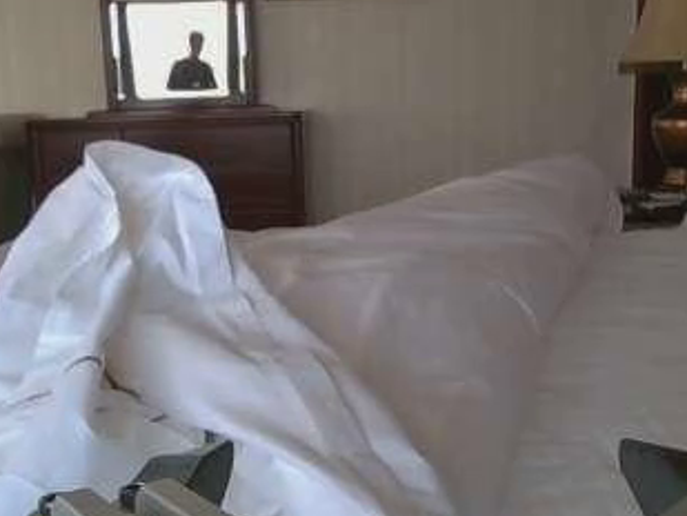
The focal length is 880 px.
Query: How far does the point at 634,203 lie from the point of view of this shot?
A) 8.7 feet B) 2.3 feet C) 4.5 feet
Result: A)
Query: I'd like the distance from the camera to the point at 568,397.
A) 3.7 feet B) 5.8 feet C) 9.0 feet D) 2.3 feet
Result: A)
Query: Checking: how far is the point at 87,363 from my camera right now?
A) 2.3 feet B) 0.3 feet C) 0.6 feet D) 1.2 feet
Result: A)
Query: What is the Euclidean distance between the point at 512,354 and the point at 394,150?
A) 23.0 feet B) 10.7 feet
Result: B)
Query: what is distance between the point at 87,363 and the point at 634,203
A) 7.5 feet B) 4.0 feet
Result: A)
Query: Camera-to-point at 394,150 range?
A) 7.4 feet B) 13.9 feet
Result: B)
